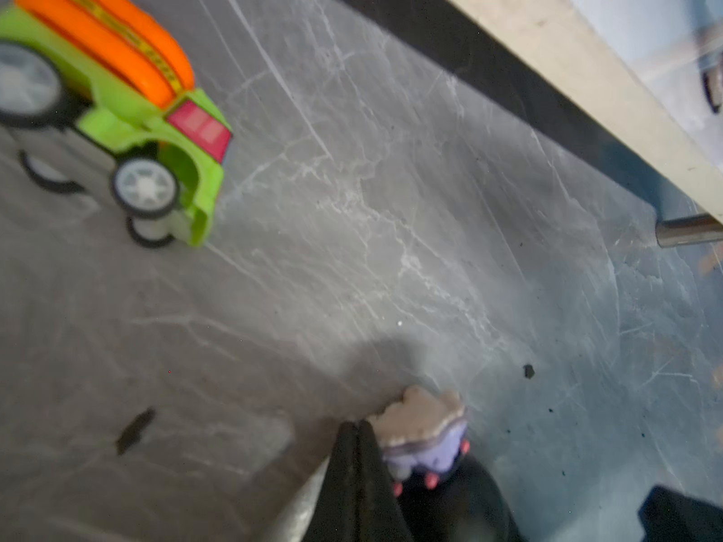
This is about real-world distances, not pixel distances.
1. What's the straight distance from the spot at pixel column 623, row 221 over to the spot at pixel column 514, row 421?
approx 0.196 meters
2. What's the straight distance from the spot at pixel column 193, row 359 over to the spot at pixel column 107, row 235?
approx 0.036 meters
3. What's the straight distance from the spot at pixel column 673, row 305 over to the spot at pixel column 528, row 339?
approx 0.238 meters
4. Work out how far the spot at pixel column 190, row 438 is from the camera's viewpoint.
Roughly 0.080 meters.
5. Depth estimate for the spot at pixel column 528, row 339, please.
Around 0.164 meters.
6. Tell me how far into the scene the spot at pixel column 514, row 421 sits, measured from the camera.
Looks like 0.151 meters.
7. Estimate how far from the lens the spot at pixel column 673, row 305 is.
The camera is 0.289 meters from the spot at pixel column 673, row 305.
